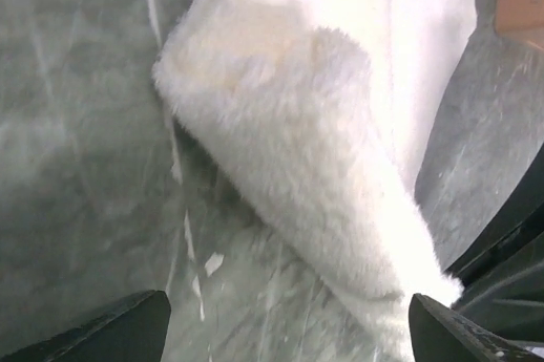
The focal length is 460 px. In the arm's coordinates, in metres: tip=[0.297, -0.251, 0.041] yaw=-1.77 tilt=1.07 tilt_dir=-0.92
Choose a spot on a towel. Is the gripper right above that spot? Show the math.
Towel: pixel (354, 72)
Spot straight below the gripper: (215, 284)
Offset right in the picture ≈ -0.006 m, ignoring height (the point only appears right of the landing spot because of the viewpoint)
Offset up in the picture ≈ 0.068 m
Picture right, in the arm's axes = (cos(yaw), sin(yaw)) = (cos(-1.77), sin(-1.77)) = (-0.198, -0.980)
Picture up, in the arm's axes = (-sin(yaw), cos(yaw)) = (0.980, -0.198)
Move = offset right · picture right + offset up · picture up = -0.006 · (-0.198, -0.980) + 0.068 · (0.980, -0.198) = (0.068, -0.008) m
Target = tip + move = (0.297, -0.251) + (0.068, -0.008) = (0.365, -0.259) m
Length of the move = √(0.068² + (-0.008)²) = 0.068 m
Lined up (within 0.02 m)? 0.068 ≥ 0.02, so no
